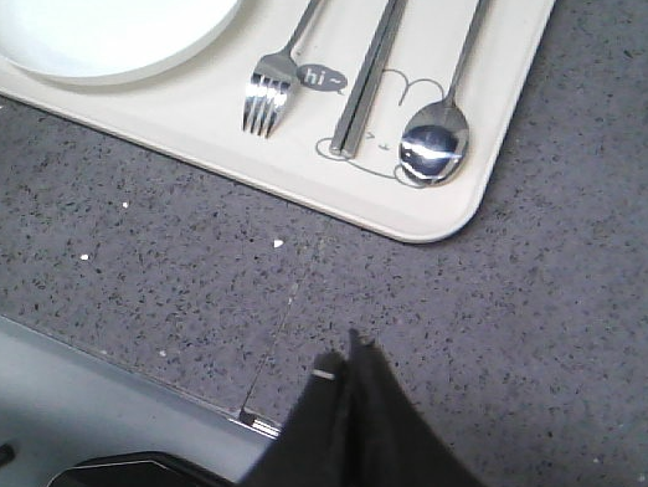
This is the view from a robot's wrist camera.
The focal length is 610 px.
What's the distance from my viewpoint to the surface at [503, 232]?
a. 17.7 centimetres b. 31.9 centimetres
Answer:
b
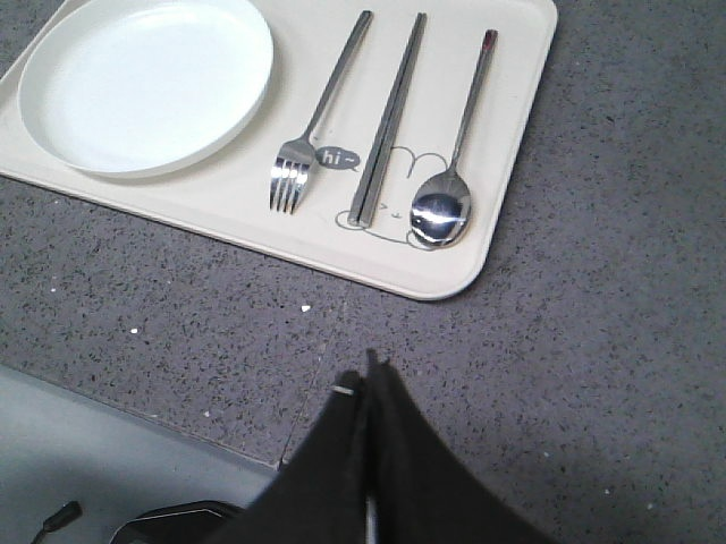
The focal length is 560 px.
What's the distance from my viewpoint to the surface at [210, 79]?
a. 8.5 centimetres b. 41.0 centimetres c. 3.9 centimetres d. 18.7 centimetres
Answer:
b
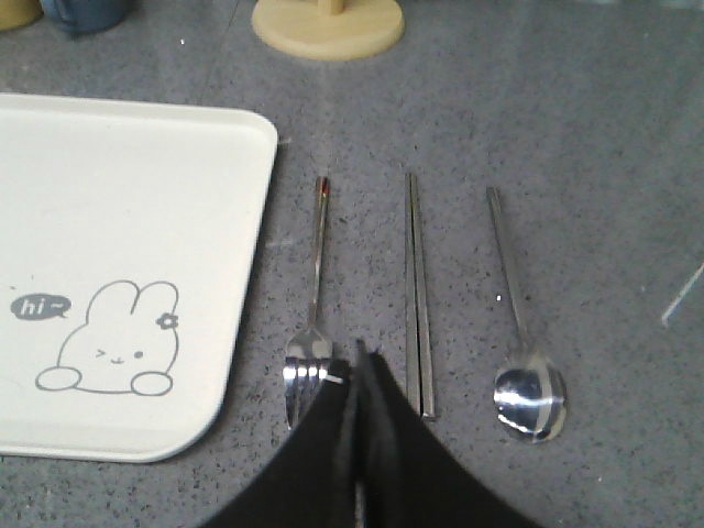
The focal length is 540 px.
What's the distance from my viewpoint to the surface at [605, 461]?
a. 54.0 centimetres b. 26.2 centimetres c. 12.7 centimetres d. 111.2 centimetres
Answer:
b
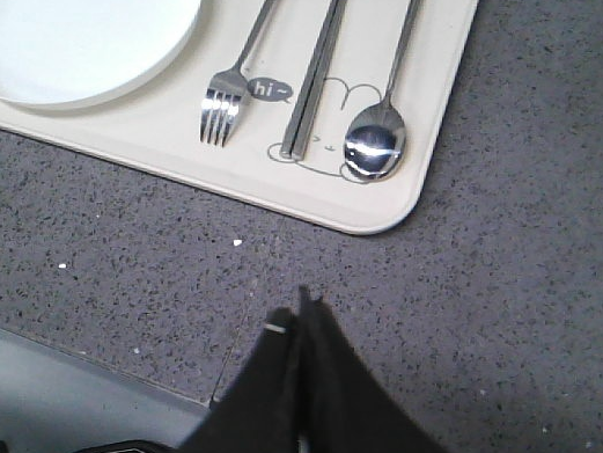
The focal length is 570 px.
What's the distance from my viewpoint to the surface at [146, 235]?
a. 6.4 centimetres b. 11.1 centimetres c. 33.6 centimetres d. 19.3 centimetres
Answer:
c
